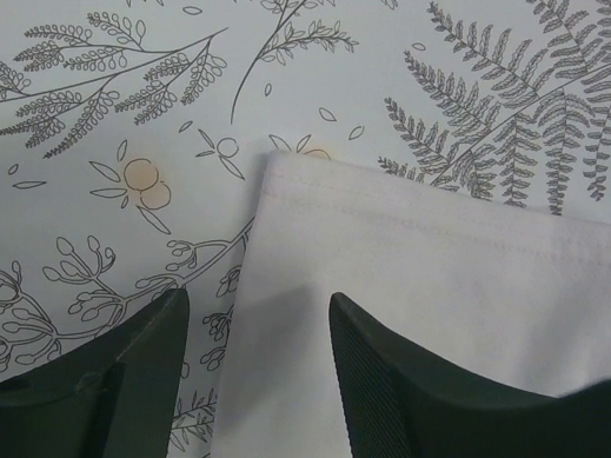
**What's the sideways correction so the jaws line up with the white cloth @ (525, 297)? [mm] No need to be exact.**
right by 108

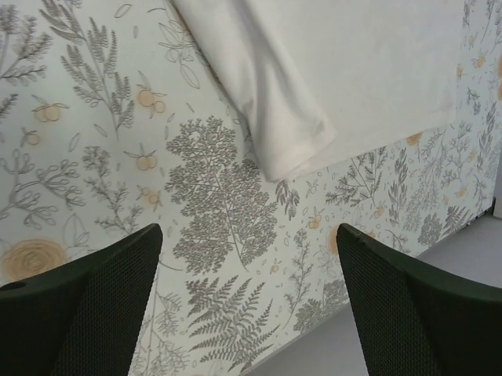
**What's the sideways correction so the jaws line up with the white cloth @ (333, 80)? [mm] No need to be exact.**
right by 80

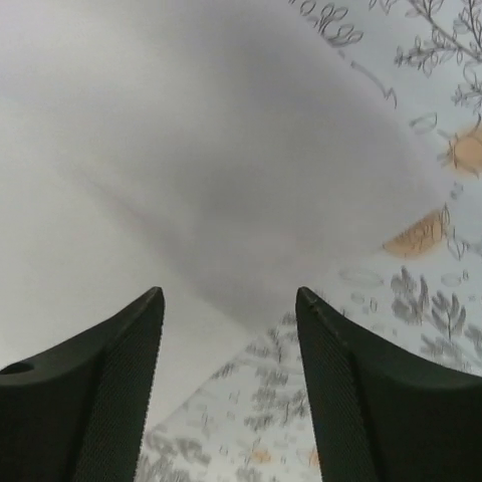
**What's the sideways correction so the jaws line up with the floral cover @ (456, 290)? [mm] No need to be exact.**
right by 105

